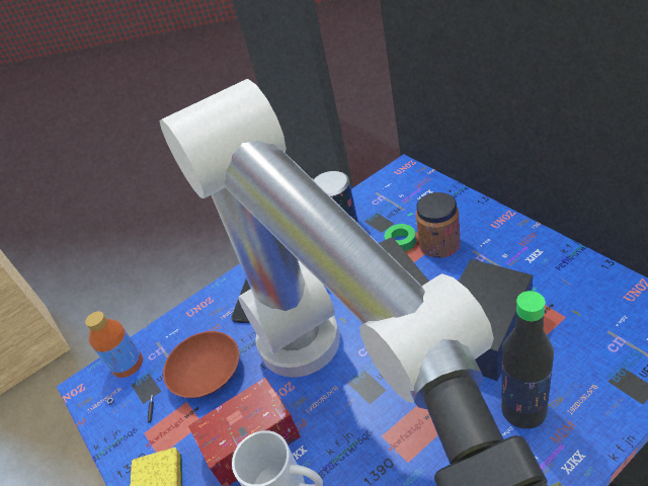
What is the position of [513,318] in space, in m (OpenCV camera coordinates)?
(0.271, 0.108, 0.840)

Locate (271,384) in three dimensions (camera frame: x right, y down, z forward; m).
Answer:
(-0.082, 0.222, 0.926)

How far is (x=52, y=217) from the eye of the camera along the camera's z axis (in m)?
2.61

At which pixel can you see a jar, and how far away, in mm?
(437, 225), 991 mm

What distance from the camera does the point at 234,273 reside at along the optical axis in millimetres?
1125

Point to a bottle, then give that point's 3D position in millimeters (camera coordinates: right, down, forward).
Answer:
(527, 365), at (241, 145, 698)

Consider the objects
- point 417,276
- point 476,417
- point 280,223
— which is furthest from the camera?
point 417,276

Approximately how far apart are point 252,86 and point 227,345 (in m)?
0.47

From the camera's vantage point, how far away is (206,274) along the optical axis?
7.014 ft

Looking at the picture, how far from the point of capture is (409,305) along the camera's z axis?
0.64 m

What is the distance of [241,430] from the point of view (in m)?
0.80

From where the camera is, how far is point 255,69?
7.221 ft

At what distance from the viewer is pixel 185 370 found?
0.97 m

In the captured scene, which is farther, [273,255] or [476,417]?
[273,255]

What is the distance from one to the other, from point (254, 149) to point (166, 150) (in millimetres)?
2295

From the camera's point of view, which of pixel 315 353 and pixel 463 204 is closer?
pixel 315 353

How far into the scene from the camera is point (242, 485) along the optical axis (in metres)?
0.73

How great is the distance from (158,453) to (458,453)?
0.48 metres

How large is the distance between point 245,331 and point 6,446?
120.2 centimetres
